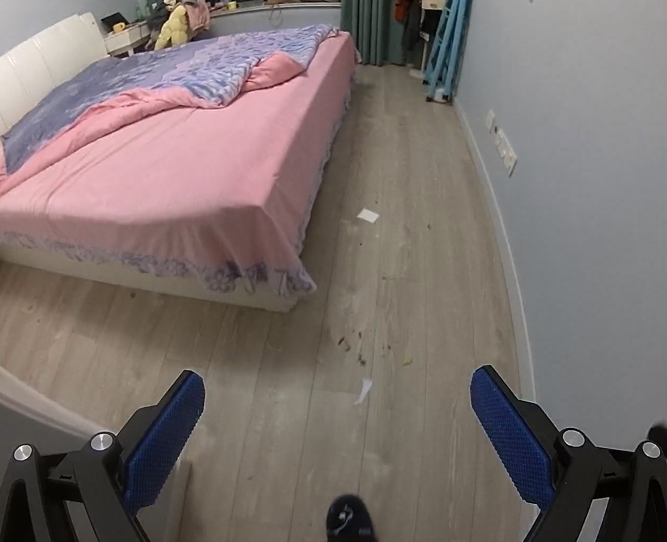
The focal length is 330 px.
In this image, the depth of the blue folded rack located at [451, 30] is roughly 158.8 centimetres.
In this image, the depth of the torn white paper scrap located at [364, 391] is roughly 87.9 centimetres.
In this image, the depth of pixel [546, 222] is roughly 87.6 centimetres.
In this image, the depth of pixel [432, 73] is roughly 199.1 centimetres.
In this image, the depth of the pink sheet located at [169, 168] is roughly 76.2 centimetres.
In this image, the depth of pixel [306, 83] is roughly 107.4 centimetres.
